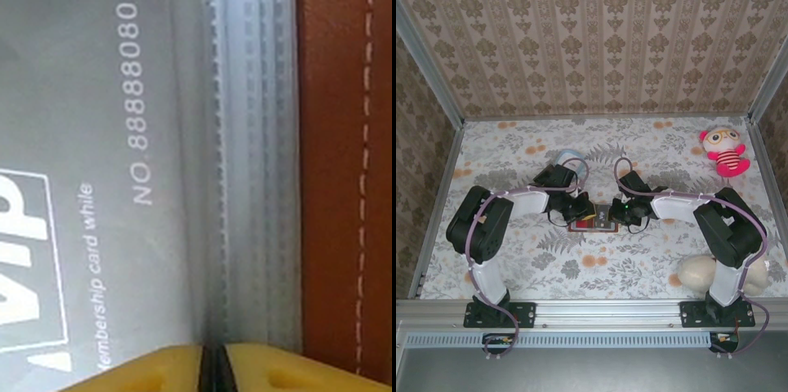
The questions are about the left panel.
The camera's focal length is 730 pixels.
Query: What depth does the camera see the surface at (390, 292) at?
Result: 8.2 centimeters.
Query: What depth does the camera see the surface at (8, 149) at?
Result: 9.5 centimeters.
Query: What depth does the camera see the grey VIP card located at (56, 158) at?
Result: 9.2 centimeters.
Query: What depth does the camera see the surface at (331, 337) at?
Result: 8.7 centimeters.
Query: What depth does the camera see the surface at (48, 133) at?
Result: 9.1 centimeters.
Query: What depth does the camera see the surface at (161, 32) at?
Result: 7.9 centimeters.
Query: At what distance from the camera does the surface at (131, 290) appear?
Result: 9.5 centimeters.
